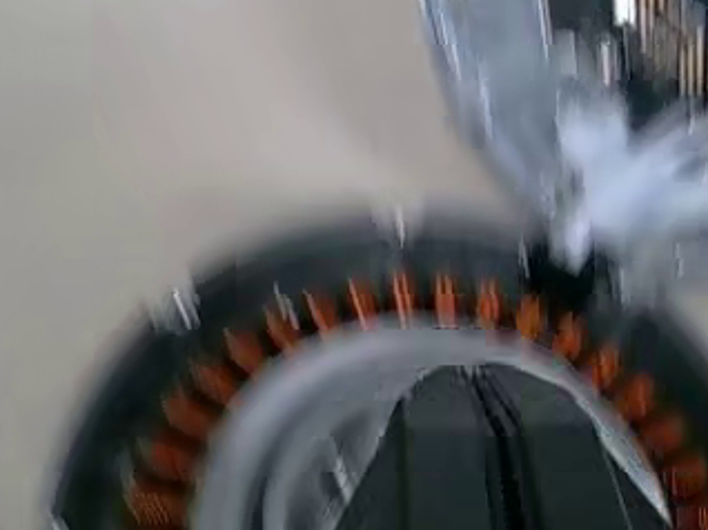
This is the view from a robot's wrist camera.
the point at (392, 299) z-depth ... 5.0 in
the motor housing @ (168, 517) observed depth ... 4.1 in
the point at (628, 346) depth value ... 5.0 in
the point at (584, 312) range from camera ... 5.1 in
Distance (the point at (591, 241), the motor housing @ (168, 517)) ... 2.7 in
